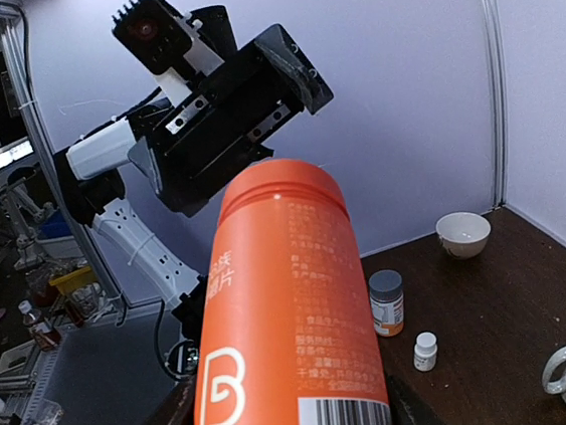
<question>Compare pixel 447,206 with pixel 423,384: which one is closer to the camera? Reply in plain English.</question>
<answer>Pixel 423,384 is nearer.</answer>
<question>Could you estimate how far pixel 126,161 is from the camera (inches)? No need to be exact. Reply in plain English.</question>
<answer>It's 16 inches away.</answer>
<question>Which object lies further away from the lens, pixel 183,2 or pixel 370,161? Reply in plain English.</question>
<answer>Probably pixel 370,161.</answer>
